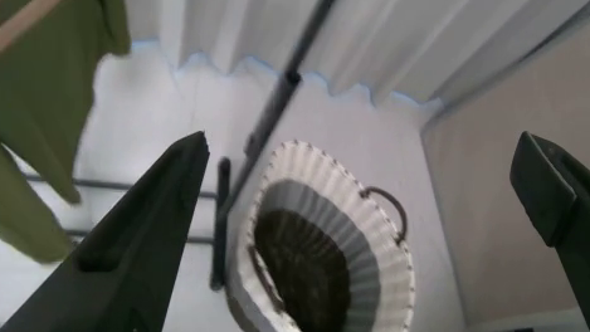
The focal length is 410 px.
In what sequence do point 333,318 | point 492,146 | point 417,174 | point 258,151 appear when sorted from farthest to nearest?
1. point 417,174
2. point 492,146
3. point 333,318
4. point 258,151

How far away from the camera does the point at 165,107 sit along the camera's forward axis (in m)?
1.352

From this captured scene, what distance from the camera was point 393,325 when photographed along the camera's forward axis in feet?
2.838

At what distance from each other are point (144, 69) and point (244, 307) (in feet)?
2.797

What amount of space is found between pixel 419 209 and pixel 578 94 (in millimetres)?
660

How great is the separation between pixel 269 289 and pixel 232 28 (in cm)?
85.4

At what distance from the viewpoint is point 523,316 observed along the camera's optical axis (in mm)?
1179

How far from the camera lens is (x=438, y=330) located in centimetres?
134.1

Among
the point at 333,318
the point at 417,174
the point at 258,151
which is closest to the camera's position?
the point at 258,151

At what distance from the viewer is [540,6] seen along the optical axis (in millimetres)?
1253

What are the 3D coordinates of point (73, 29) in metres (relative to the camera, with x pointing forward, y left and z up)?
(0.615, 0.323, 0.200)

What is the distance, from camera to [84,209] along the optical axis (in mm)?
1151

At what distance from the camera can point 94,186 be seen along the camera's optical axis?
1.182 m

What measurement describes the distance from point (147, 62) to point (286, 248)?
2.527 feet

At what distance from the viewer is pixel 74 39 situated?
62.3cm

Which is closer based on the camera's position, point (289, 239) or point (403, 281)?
point (403, 281)

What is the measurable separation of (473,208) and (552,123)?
0.392 m

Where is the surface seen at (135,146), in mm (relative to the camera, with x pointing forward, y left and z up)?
(1269, 479, 60)

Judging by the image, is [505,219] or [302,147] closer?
[302,147]

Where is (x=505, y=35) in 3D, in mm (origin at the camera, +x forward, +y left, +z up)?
(1375, -750, 466)

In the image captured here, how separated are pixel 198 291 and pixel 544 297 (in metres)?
0.997

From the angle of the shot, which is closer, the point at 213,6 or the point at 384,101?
the point at 213,6

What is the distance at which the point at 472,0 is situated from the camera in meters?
1.208
